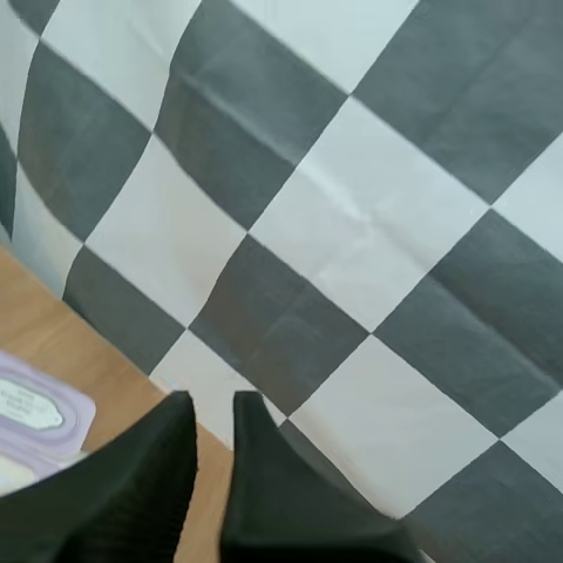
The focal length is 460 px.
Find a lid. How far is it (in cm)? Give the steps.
Location: (35, 411)
Edges: (2, 437), (35, 369)
Apparent size = √((35 − 2)² + (437 − 369)²) = 76 px
True size ≈ 5.2 cm
Distance from the camera = focal length × true size ÷ apparent size = 460 × 5.2 ÷ 76 = 31.5 cm
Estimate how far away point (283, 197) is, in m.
0.392
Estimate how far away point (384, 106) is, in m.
0.334
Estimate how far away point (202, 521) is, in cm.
36.6
